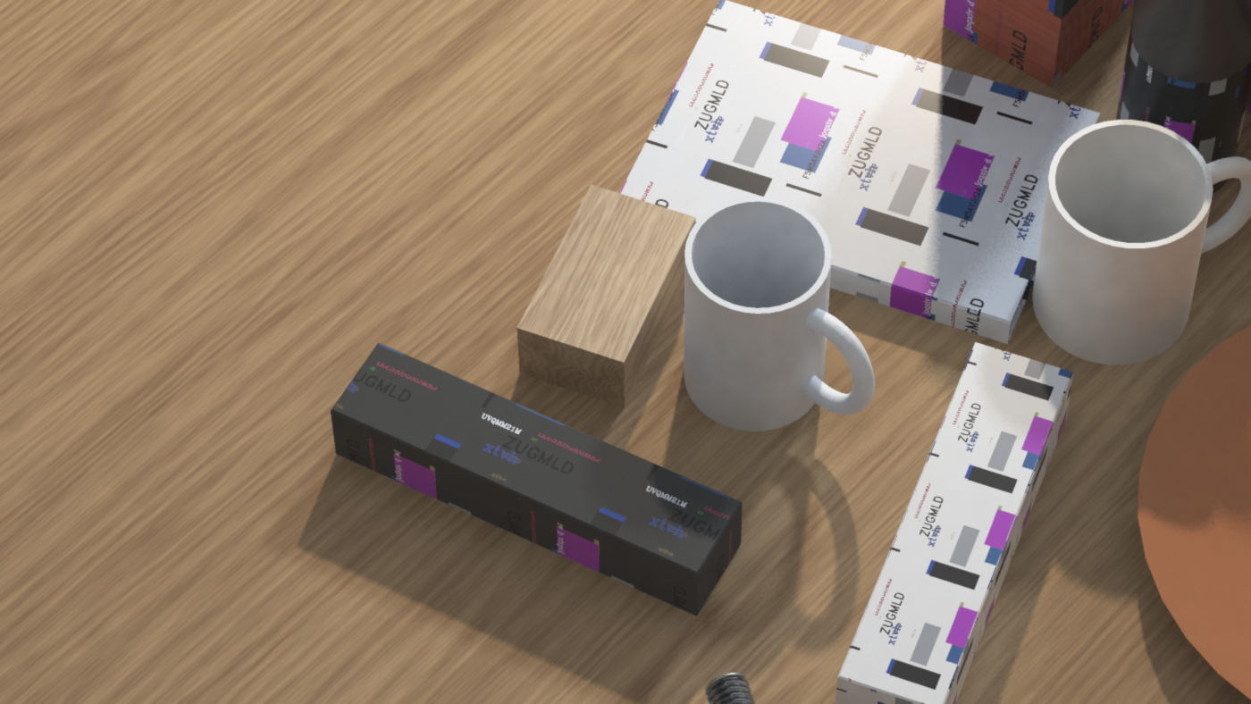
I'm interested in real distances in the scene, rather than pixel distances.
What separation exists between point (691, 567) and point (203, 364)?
0.893ft

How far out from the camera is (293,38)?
6.181 feet

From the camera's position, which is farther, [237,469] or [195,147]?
[195,147]

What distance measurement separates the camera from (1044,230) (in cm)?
173.2

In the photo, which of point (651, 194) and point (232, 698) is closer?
point (232, 698)

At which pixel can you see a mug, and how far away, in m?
(1128, 204), 1.777 m

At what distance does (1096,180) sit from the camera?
5.780 ft

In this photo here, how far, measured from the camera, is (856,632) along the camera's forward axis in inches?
64.23

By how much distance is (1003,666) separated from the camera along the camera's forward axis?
1.67 metres

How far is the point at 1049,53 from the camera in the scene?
1.84m

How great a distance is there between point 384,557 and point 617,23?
0.34 m

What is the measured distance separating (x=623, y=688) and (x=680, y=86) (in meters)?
0.34

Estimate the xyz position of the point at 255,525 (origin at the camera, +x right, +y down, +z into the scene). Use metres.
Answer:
(-0.171, 0.080, 1.713)

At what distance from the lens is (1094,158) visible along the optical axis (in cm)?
174.6

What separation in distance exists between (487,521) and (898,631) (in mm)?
206

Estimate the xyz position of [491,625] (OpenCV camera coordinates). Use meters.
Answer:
(-0.061, 0.124, 1.681)

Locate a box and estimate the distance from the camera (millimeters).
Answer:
(538, 478), 1683 millimeters

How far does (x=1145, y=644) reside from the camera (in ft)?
5.49
